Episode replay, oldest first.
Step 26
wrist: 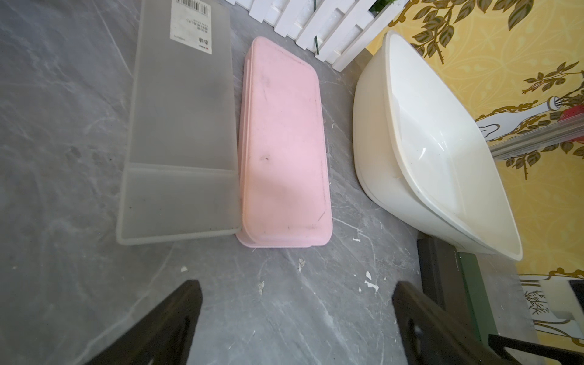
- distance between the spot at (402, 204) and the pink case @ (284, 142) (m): 0.158
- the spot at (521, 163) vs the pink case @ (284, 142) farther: spot at (521, 163)
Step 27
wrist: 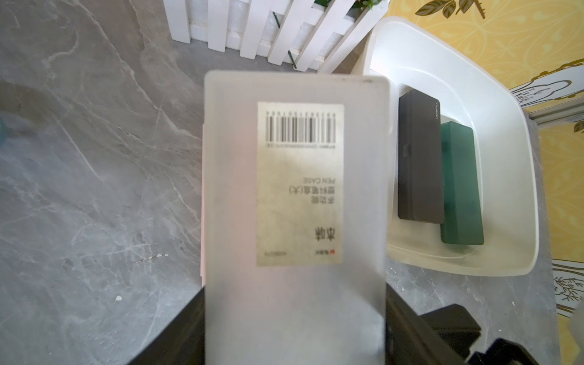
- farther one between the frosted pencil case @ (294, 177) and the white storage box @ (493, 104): white storage box
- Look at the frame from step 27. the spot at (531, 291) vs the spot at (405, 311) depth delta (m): 0.364
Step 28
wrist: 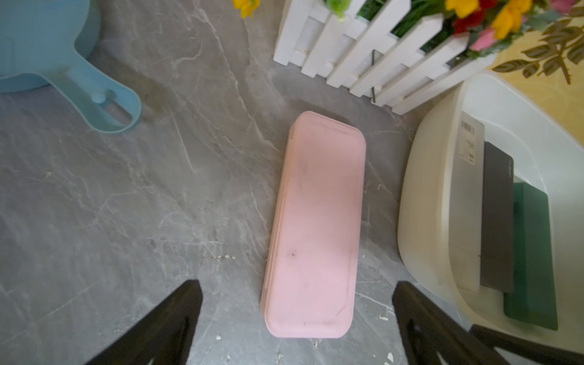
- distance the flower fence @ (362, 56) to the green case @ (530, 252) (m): 0.364
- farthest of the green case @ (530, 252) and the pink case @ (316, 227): green case
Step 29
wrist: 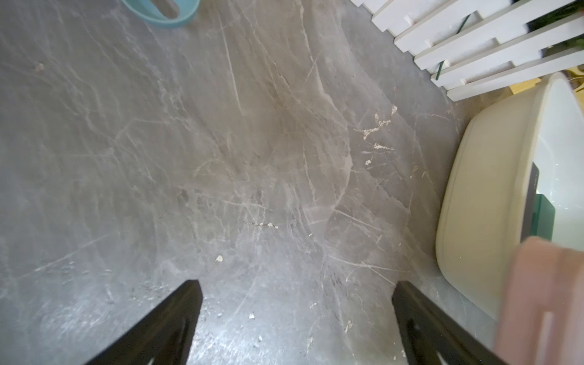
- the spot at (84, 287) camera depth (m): 0.114
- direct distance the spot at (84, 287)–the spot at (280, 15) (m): 0.217
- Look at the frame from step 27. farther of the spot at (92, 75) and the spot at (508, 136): spot at (508, 136)
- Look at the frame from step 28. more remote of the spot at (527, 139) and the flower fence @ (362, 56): spot at (527, 139)
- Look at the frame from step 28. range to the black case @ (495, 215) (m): 0.292
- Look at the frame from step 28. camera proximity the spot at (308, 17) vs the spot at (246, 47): spot at (308, 17)
